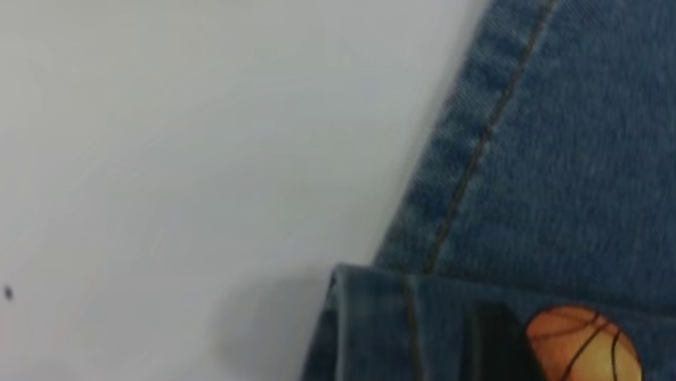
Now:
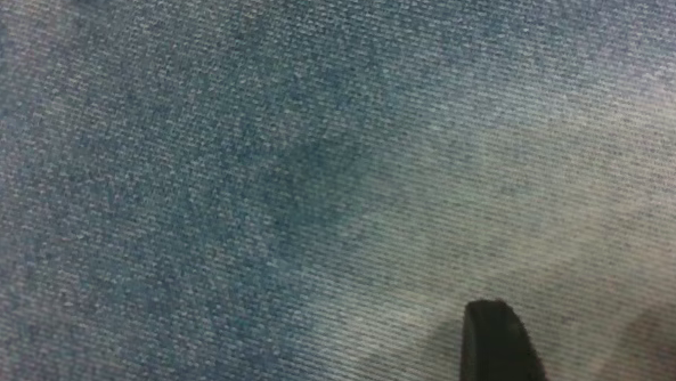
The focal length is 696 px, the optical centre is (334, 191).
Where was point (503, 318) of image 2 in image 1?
on the gripper
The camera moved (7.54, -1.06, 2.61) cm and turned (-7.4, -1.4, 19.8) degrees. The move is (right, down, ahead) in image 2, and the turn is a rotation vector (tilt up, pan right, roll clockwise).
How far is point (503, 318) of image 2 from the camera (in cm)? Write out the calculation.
Same point in image 1: it moves with the camera, so can't triangulate
Depth by eye: about 11.6 cm
